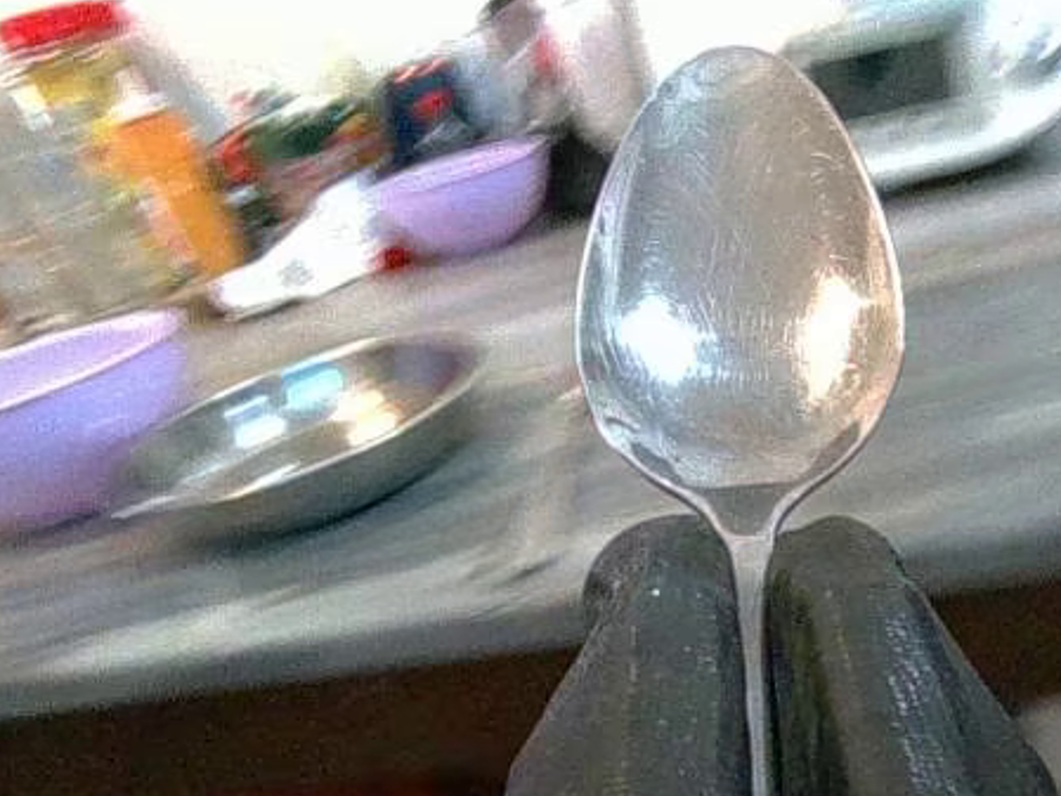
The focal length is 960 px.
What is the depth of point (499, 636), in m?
0.306
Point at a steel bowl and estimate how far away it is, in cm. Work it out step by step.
Position in the image: (298, 445)
Endpoints: (117, 516), (472, 379)
Apparent size = √((472 − 117)² + (516 − 379)²) = 381 px
Real size ≈ 16.9 cm
Distance = focal length × real size ÷ apparent size = 960 × 16.9 ÷ 381 = 42.6 cm
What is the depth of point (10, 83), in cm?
83.2
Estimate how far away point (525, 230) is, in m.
0.827
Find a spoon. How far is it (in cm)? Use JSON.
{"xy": [740, 324], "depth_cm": 11.8}
